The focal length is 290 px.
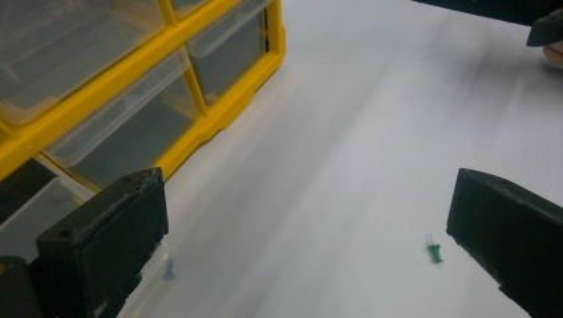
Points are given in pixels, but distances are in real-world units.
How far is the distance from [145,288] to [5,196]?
112mm

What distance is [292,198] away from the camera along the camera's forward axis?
0.26 metres

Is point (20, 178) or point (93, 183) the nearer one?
point (20, 178)

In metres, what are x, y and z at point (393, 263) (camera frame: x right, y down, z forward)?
(0.089, 0.083, 0.228)

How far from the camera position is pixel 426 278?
0.724 feet

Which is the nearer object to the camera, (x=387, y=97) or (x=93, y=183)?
(x=93, y=183)

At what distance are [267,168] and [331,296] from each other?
0.13 m

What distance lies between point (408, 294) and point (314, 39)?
1.090 ft

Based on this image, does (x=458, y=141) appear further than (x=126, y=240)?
Yes

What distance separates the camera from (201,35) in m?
0.23

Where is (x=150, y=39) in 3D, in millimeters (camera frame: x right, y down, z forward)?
(-92, -84, 201)

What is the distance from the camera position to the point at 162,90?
23.1 cm

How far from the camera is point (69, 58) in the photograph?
16.3cm

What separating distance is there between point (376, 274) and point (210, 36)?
0.23 meters

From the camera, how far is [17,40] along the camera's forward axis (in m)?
0.14

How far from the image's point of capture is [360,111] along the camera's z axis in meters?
0.32

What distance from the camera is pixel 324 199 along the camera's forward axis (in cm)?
26.2

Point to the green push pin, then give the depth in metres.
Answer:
(433, 253), 0.231 metres
